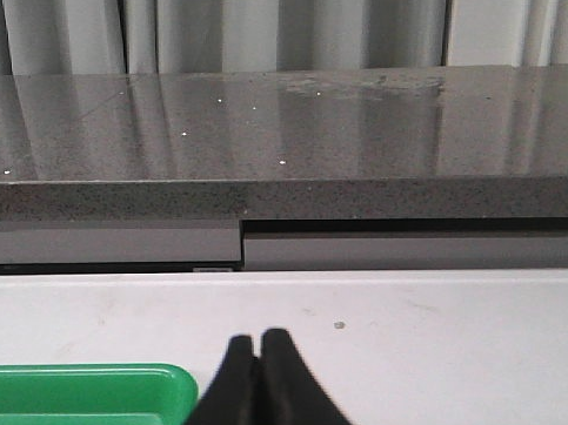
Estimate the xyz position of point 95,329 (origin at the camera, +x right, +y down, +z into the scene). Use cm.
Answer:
(-15.7, 9.8, 47.7)

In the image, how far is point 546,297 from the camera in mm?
528

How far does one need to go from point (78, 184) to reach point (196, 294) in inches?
5.81

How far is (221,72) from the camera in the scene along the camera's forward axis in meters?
1.12

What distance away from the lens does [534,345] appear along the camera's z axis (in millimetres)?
462

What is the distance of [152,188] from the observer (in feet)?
1.72

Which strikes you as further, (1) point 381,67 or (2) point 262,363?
(1) point 381,67

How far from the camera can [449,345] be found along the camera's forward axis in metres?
0.46

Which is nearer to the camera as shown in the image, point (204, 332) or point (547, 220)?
point (204, 332)

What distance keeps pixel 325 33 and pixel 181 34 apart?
26.6cm

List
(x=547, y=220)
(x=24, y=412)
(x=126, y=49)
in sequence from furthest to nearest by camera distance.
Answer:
1. (x=126, y=49)
2. (x=547, y=220)
3. (x=24, y=412)

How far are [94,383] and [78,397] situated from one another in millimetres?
15

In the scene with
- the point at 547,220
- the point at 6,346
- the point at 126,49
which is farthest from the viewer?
the point at 126,49

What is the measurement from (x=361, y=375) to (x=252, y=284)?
0.16m

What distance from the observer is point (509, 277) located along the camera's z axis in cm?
55.9

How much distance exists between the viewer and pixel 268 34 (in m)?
1.06

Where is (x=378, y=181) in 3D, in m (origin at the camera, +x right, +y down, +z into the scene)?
(0.084, -0.028, 0.526)

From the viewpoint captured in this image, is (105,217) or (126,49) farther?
(126,49)

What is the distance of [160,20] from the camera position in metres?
1.04

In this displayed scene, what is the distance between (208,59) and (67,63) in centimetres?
26.9

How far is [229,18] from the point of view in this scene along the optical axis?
1088 mm

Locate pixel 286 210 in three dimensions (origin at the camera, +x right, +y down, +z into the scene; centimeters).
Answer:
(0.2, -0.2, 53.5)

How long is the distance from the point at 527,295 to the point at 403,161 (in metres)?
0.16
